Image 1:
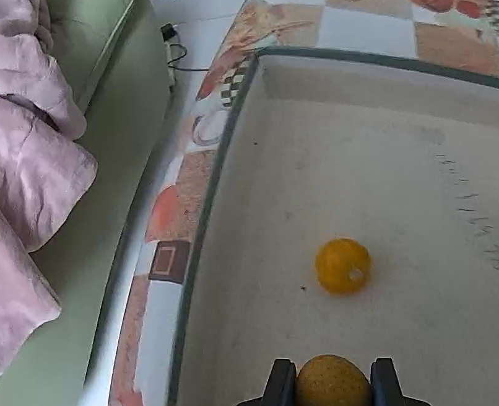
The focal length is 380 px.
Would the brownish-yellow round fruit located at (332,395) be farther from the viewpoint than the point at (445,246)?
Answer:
nope
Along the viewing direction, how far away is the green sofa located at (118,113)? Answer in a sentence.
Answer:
The distance between the camera and the green sofa located at (118,113) comes out to 65.4 cm.
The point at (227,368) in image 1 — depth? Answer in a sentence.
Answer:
The camera is separated from the point at (227,368) in image 1 by 14.6 cm.
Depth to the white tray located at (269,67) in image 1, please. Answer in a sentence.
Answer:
Relative to the camera, the white tray located at (269,67) in image 1 sits at a depth of 18.5 cm.
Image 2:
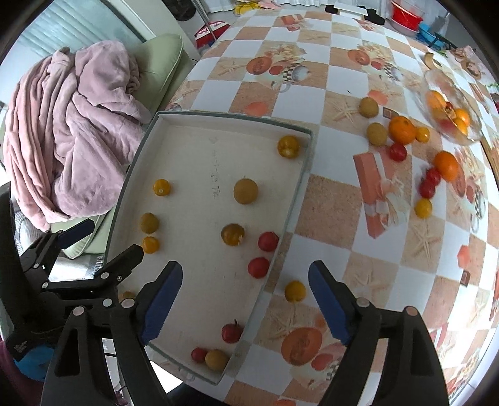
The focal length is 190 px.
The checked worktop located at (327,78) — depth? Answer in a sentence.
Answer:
The camera is separated from the checked worktop located at (327,78) by 20.8 cm.
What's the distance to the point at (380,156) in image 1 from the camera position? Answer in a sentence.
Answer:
From where the picture was taken, the point at (380,156) in image 1 is about 17.6 cm away.
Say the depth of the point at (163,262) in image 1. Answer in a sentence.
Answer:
The estimated depth of the point at (163,262) in image 1 from the camera is 17.9 cm.
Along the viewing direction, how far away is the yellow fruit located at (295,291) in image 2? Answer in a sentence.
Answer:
Seen from the camera, the yellow fruit located at (295,291) in image 2 lies at a depth of 16.6 cm.
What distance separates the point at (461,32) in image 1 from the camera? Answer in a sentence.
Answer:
The distance between the lens and the point at (461,32) in image 1 is 22.4 cm.
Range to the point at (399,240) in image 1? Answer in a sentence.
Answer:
The camera depth at the point at (399,240) in image 1 is 15.5 cm.
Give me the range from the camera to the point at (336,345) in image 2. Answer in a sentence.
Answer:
The point at (336,345) in image 2 has a depth from the camera of 15.4 cm.
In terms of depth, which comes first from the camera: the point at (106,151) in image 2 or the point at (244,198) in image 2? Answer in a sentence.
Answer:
Between the point at (244,198) in image 2 and the point at (106,151) in image 2, the nearer to the camera turns out to be the point at (244,198) in image 2.
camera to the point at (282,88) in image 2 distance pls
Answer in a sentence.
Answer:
The point at (282,88) in image 2 sits 22.4 cm from the camera.
